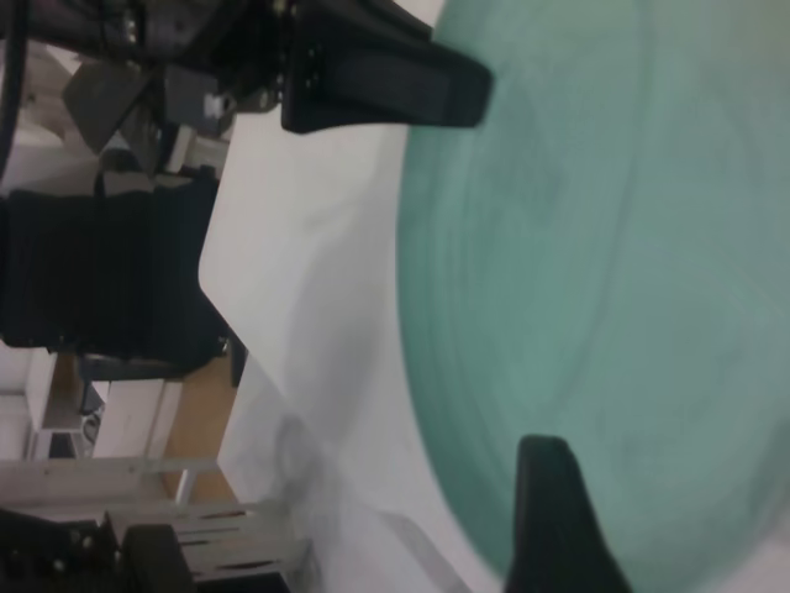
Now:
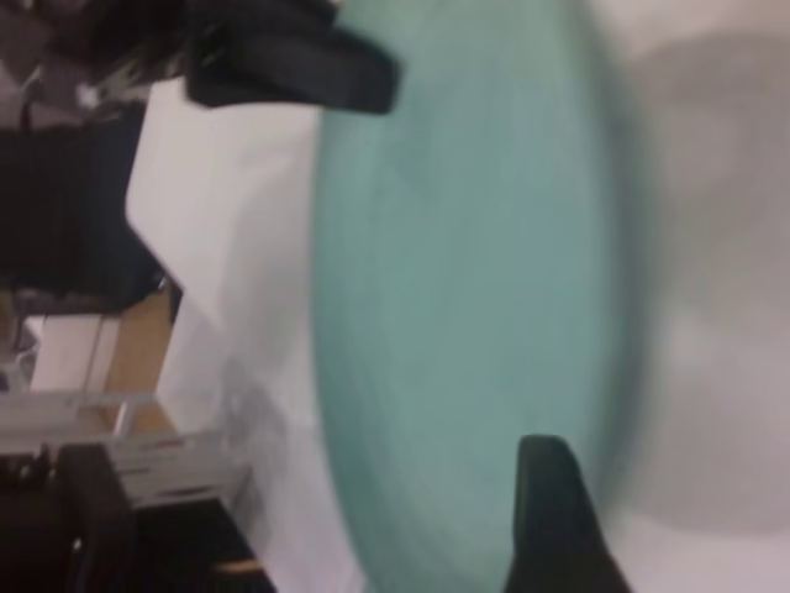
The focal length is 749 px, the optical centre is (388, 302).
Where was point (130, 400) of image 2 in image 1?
[191, 467]
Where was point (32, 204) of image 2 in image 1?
[104, 271]
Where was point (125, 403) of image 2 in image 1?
[186, 469]
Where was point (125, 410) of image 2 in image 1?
[186, 477]
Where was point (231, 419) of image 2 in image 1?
[292, 489]
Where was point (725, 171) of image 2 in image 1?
out of view
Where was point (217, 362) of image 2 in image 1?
[279, 429]
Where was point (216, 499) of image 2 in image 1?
[276, 574]
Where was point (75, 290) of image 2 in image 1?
[142, 356]
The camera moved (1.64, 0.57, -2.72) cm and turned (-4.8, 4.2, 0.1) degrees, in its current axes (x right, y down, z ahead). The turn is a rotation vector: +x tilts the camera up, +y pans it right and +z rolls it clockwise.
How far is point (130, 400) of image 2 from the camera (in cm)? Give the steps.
Match in image 1: (191, 467)
Lens distortion: small
With the camera's turn undone = (191, 467) rotated by (4.8, -4.2, -0.1) degrees = (135, 406)
Parallax in y = 406 − 400 = 6 px, too small to triangulate
Depth ≈ 153.0 cm
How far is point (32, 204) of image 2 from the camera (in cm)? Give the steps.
Match in image 1: (104, 271)
Lens distortion: small
With the camera's turn undone = (104, 271) rotated by (4.8, -4.2, -0.1) degrees = (37, 206)
Parallax in x = 37 − 32 = 5 px, too small to triangulate
Depth ≈ 141.4 cm
